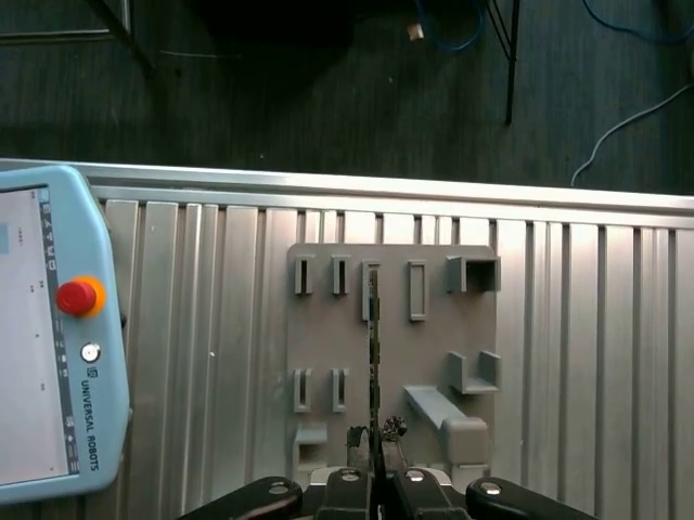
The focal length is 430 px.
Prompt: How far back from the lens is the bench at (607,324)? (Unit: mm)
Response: The bench at (607,324) lies at roughly 447 mm from the camera.

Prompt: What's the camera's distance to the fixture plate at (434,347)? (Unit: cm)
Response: The distance from the camera to the fixture plate at (434,347) is 42.7 cm.

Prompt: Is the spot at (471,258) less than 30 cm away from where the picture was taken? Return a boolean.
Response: false

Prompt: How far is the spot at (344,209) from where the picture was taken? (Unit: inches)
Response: The estimated depth of the spot at (344,209) from the camera is 17.2 in.

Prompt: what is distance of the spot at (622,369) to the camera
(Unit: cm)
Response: The z-distance from the camera to the spot at (622,369) is 44.5 cm.

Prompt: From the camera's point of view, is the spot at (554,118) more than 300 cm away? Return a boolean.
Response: false

